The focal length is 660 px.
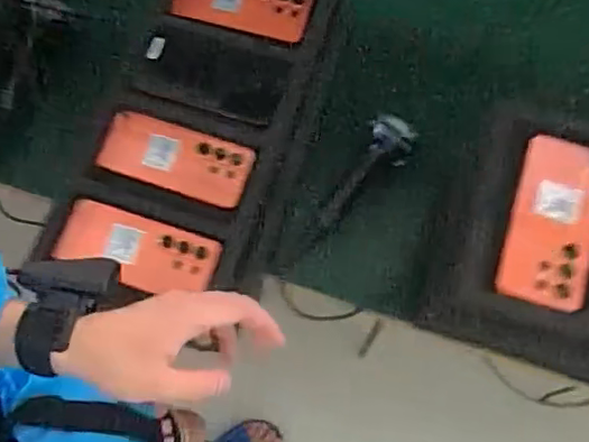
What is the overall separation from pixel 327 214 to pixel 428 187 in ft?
0.427

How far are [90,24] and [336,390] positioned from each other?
106.2 centimetres

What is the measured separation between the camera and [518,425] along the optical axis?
1494 millimetres

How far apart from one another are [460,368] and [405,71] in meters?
0.928

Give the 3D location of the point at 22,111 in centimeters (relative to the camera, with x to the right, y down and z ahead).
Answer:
(-32.6, -13.1, 78.0)

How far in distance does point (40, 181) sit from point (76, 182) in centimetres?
4.5

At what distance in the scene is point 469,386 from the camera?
1.546 metres

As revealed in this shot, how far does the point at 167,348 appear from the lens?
45.1 centimetres

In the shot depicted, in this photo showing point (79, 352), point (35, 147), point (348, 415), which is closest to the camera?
point (79, 352)

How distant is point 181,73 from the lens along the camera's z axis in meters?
0.824

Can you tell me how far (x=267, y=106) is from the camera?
82.7cm

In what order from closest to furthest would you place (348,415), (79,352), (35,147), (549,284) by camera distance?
(79,352)
(549,284)
(35,147)
(348,415)

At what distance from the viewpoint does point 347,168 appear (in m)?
0.832

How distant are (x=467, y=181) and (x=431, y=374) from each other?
2.806 ft

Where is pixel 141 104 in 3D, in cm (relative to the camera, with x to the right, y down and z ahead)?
(-18.8, -14.3, 80.4)

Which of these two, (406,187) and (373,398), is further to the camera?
(373,398)

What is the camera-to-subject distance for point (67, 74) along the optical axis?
806mm

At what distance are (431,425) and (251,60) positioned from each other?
3.437ft

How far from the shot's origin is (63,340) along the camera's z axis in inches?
17.74

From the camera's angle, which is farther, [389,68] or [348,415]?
[348,415]

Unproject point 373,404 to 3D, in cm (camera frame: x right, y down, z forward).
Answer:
(18.6, 43.6, 156.5)

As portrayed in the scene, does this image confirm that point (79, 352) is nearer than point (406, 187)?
Yes

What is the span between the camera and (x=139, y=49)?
0.824m
